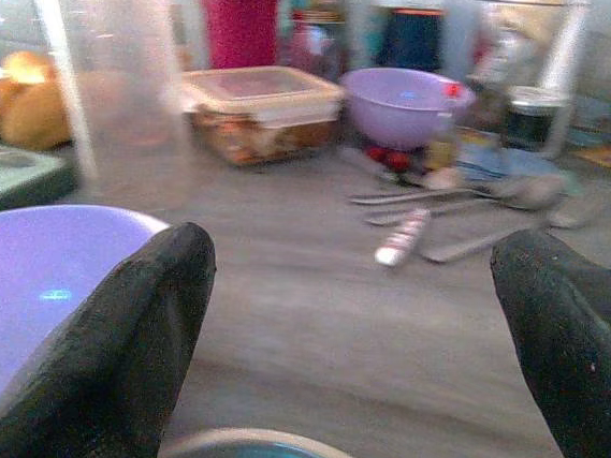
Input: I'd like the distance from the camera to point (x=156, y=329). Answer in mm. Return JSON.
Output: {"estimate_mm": 68}
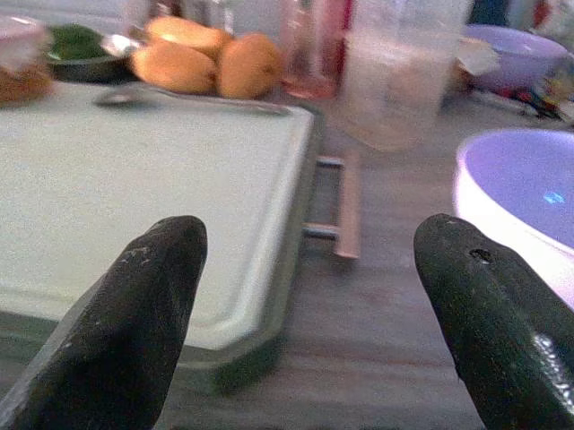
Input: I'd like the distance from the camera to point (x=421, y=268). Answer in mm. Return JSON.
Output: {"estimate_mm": 95}
